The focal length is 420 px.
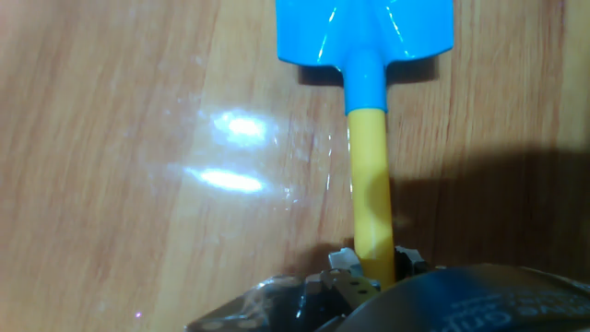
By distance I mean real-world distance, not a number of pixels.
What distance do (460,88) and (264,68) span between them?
139 millimetres

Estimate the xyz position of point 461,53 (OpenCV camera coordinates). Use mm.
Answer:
(112, -81, 294)

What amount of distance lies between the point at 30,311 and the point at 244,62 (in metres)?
0.229

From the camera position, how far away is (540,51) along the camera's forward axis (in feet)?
0.964

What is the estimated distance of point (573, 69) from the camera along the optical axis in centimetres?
29.3

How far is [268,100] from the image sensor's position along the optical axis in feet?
0.965

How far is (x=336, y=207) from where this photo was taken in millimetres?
292

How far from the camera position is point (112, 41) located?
0.295 meters

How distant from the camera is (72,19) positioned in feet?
0.970

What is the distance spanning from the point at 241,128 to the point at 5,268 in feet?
0.628

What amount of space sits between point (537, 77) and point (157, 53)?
268mm

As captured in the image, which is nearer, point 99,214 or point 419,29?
point 419,29

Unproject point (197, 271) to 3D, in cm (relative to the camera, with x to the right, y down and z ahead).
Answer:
(-7.2, 7.2, 29.1)

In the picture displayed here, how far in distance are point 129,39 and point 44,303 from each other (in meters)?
0.194

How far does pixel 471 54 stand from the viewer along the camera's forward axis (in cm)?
29.4

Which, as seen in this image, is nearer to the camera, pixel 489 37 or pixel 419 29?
pixel 419 29

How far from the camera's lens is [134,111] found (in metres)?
0.294

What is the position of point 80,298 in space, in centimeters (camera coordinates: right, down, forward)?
(-15.3, 9.0, 29.1)

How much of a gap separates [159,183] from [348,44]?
0.162 m

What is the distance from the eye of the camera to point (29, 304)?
29.1 cm
